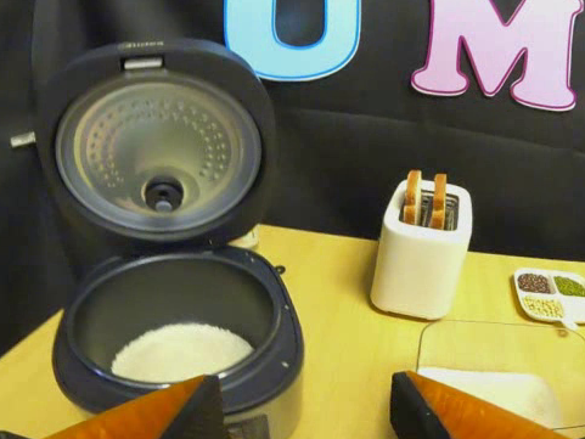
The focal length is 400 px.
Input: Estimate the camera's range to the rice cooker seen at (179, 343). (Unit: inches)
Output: 16.3 in
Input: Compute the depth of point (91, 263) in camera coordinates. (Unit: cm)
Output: 95.7 cm
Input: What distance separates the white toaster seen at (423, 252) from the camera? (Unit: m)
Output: 0.480 m
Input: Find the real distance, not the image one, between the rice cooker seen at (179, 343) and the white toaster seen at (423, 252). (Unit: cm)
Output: 32.7 cm
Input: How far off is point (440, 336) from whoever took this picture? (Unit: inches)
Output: 19.6 in
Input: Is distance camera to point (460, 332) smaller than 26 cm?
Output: no
